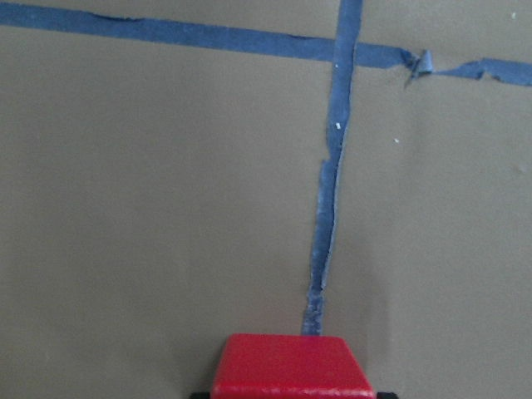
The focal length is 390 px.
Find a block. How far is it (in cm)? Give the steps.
Position in the image: (261, 366)
Opposite edges: (219, 366), (359, 366)
Span in pixels = 359 - 219 = 140 px
True span: about 5.0 cm
Distance = focal length * true span / span in pixels = 390 * 5.0 / 140 = 13.9 cm
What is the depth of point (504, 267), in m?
0.17
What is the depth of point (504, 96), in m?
0.17
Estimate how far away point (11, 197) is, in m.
0.17
